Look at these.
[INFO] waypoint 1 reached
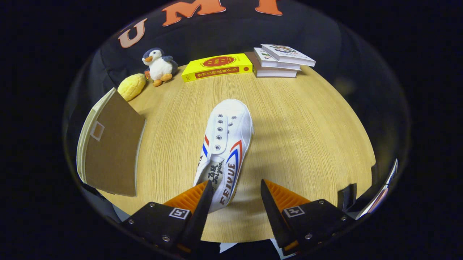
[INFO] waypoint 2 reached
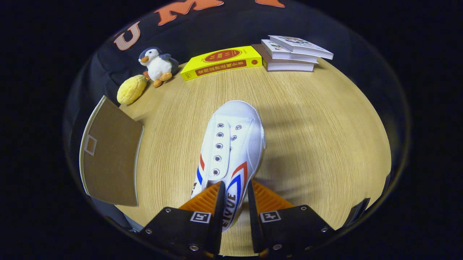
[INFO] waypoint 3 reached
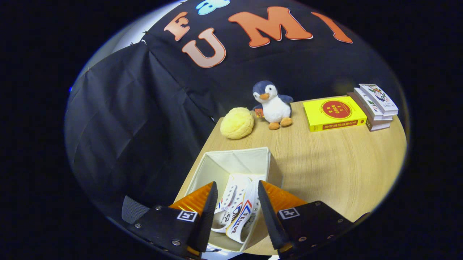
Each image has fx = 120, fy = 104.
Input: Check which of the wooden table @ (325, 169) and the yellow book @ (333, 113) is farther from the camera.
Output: the yellow book
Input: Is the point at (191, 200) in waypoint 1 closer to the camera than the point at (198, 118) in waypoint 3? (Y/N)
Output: Y
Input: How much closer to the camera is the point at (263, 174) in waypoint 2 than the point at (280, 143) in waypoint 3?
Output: 26.7 centimetres
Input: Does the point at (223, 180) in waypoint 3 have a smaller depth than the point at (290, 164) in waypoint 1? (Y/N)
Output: N
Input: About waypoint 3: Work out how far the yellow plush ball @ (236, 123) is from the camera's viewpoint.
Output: 51.7 centimetres
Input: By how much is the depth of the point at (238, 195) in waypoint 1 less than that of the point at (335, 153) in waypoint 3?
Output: 9.4 centimetres
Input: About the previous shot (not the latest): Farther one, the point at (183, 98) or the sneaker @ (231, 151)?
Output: the point at (183, 98)
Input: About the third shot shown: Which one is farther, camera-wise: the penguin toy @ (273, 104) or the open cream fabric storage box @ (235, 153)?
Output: the penguin toy
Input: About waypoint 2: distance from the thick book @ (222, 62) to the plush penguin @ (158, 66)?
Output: 27.9 centimetres
